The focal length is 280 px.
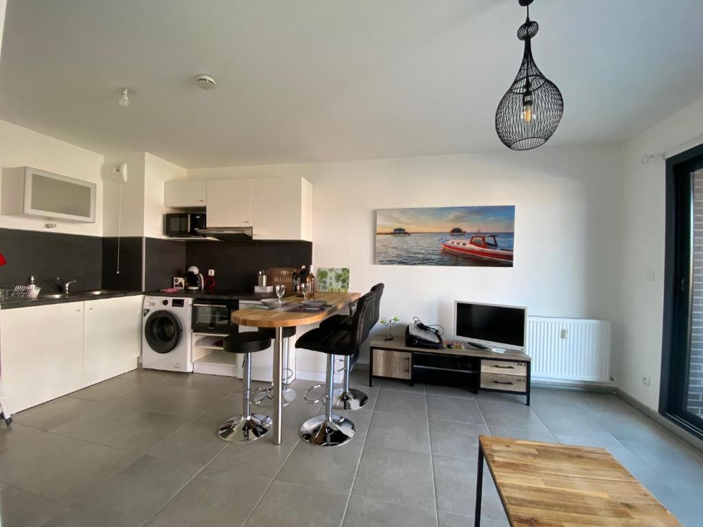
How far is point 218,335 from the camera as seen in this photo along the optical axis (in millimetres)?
3135

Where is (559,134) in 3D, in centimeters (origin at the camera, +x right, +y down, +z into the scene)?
(199, -124, 265)

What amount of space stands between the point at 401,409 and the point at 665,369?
2.19 meters

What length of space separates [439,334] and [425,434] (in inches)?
43.4

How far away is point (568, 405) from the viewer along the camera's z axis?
256 cm

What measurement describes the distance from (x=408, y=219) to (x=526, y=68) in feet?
6.57

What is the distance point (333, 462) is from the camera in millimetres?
1781

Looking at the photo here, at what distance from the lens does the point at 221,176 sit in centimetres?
365

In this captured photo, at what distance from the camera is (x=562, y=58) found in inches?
65.9

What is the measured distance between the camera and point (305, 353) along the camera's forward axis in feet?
10.2

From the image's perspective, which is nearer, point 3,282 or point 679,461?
point 679,461

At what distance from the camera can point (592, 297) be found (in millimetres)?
2873

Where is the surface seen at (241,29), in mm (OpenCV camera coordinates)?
(-596, -1264, 1495)

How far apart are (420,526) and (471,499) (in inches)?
14.2

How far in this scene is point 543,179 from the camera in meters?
2.94

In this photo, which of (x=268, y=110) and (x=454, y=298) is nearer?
(x=268, y=110)

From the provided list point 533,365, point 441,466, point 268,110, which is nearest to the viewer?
point 441,466

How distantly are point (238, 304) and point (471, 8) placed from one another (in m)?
2.97

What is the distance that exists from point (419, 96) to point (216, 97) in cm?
153

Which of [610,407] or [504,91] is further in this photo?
[610,407]

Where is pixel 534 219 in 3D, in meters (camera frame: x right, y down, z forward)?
(1.95, -0.47, 2.96)

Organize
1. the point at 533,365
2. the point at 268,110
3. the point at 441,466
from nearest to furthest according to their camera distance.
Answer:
the point at 441,466 < the point at 268,110 < the point at 533,365

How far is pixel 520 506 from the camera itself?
0.88m
